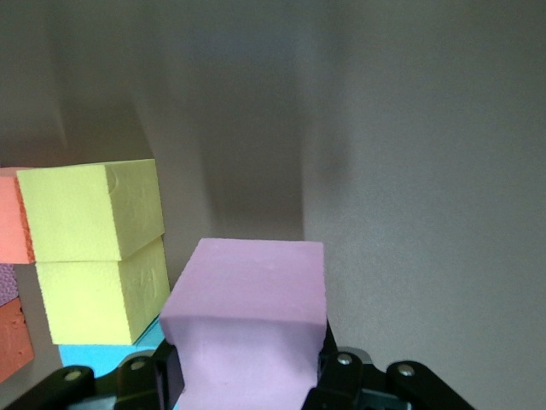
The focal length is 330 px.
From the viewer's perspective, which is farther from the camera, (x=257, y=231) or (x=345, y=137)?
(x=257, y=231)

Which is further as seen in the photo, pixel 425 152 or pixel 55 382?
pixel 425 152

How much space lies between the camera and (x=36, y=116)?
259 mm

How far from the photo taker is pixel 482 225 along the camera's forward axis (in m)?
0.231

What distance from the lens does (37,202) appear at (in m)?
0.201

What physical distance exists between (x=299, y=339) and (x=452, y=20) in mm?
217

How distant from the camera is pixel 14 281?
0.291m

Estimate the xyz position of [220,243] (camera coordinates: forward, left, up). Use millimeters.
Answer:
(165, 27, -19)

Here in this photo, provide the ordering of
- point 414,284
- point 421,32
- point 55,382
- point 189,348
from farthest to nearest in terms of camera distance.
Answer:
point 414,284
point 421,32
point 189,348
point 55,382

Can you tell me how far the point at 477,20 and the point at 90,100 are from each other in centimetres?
27.5

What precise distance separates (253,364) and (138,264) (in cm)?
13.6

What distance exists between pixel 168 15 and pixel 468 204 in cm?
25.0

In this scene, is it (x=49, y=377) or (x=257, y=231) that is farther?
(x=257, y=231)

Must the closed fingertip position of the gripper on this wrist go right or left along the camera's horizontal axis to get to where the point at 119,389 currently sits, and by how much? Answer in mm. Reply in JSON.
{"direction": "left", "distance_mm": 35}

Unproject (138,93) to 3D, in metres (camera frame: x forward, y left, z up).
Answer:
(0.245, 0.102, 0.084)

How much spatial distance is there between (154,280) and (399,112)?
21.5 centimetres

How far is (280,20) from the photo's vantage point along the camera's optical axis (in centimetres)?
22.2

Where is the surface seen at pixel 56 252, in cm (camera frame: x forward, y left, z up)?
(20.6, 13.8, -2.9)

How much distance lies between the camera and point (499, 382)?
0.252 meters

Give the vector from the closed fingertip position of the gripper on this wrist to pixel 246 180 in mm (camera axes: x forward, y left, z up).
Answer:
(83, 11, 79)

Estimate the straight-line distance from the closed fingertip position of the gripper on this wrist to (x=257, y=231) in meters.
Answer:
0.099

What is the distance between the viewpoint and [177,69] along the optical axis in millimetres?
238

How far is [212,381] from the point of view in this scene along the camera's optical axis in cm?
13.0

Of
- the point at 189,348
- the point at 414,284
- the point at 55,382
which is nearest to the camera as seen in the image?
the point at 55,382

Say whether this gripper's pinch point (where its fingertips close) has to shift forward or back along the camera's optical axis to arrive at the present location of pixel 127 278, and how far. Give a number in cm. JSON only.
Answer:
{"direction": "forward", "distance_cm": 5.0}

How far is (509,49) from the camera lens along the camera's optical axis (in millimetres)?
208

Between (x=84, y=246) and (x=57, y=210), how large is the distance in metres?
0.027
